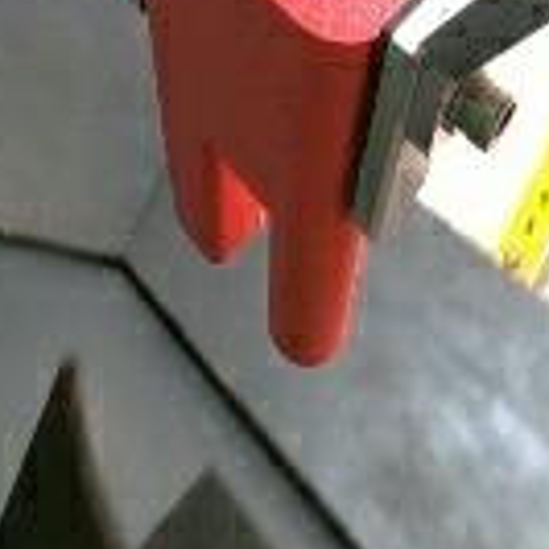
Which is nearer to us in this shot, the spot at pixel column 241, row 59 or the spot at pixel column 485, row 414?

the spot at pixel column 241, row 59

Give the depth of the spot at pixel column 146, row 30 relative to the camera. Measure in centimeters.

approx. 53.9 centimeters

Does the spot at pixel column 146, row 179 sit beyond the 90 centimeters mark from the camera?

no

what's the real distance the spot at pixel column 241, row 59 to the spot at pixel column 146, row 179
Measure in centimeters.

approx. 36.6 centimeters

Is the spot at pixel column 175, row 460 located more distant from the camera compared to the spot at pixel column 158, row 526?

yes

